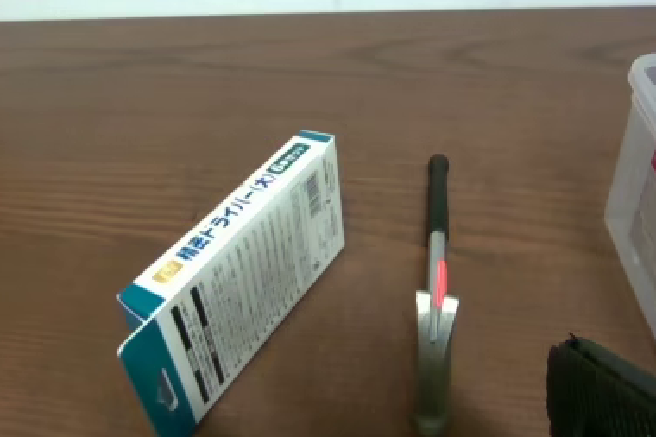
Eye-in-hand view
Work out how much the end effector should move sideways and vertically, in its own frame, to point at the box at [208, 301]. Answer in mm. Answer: 24 mm left, 77 mm down
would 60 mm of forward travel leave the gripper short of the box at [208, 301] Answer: yep
